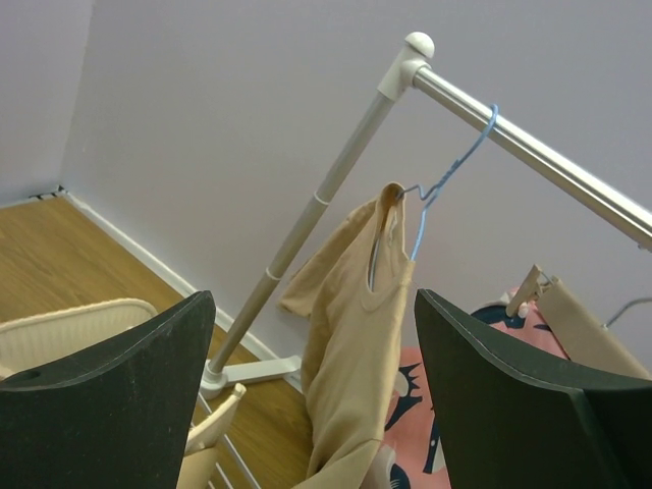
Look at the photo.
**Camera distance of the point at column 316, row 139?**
I'd say 61.8cm.

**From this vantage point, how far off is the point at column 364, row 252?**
I'd say 54.1cm.

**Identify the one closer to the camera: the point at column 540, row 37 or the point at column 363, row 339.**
That's the point at column 363, row 339.

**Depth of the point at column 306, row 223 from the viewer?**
I'd say 47.4cm.

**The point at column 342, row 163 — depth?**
Close to 43.5cm.

